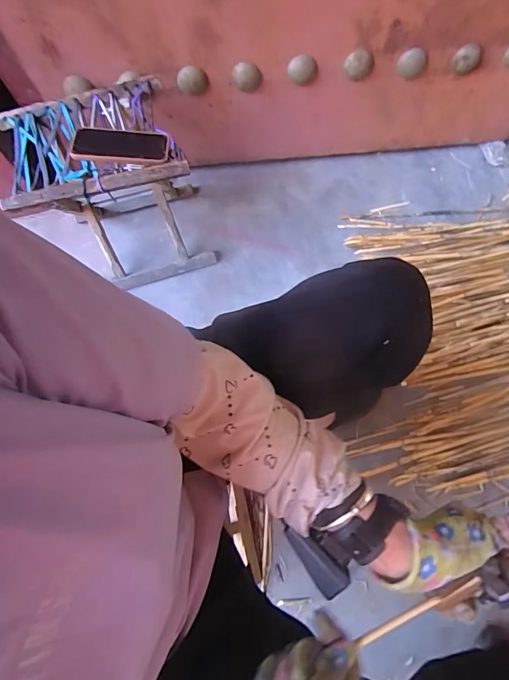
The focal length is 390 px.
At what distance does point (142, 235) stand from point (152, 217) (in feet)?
0.185

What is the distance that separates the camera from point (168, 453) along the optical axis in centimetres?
26.1

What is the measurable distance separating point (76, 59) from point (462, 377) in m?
1.021

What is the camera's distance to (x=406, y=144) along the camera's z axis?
1016 mm

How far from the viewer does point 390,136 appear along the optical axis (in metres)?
0.976

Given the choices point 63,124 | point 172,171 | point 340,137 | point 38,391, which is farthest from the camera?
point 340,137

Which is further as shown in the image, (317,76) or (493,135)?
(493,135)

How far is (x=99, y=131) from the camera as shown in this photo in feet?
2.411

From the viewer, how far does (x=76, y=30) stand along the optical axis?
0.733 metres

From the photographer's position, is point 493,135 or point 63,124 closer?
point 63,124

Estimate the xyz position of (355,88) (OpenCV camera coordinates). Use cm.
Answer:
(23.1, -57.2, 84.8)

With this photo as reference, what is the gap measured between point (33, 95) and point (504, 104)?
42.64 inches

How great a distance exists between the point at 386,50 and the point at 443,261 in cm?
46.0

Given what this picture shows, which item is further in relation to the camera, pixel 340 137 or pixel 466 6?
pixel 340 137

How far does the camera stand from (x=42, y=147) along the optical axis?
71.6 centimetres

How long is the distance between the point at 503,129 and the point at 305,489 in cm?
113.0

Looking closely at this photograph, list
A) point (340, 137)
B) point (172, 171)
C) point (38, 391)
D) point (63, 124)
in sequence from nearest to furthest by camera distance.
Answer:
1. point (38, 391)
2. point (172, 171)
3. point (63, 124)
4. point (340, 137)

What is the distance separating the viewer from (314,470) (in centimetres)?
31.1

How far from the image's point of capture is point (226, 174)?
1.070 m

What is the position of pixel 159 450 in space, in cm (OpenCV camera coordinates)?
(-5.9, 6.9, 24.8)

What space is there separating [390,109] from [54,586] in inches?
42.00

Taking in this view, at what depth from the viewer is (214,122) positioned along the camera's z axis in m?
0.919

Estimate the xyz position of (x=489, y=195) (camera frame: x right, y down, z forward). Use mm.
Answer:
(629, -385, 987)
